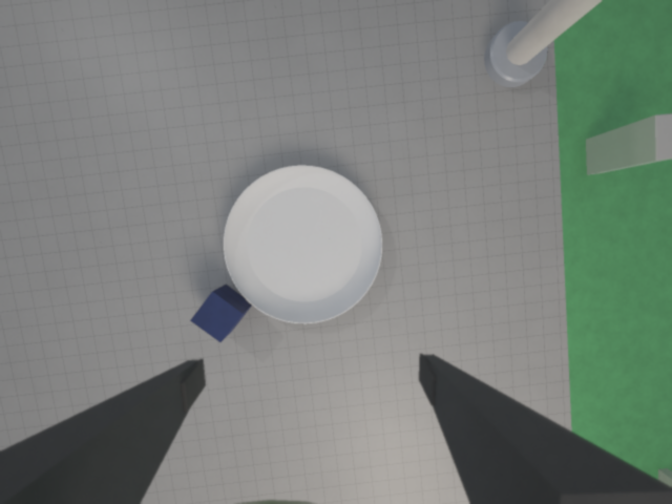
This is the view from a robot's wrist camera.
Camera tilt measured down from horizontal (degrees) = 85
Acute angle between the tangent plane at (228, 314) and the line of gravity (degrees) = 90
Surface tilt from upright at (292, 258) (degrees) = 90
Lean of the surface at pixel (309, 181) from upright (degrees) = 63
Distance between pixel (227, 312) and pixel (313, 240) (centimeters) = 17.3
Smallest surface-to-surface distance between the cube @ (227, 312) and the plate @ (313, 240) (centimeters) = 0.8
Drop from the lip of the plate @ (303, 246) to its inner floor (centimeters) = 2.3
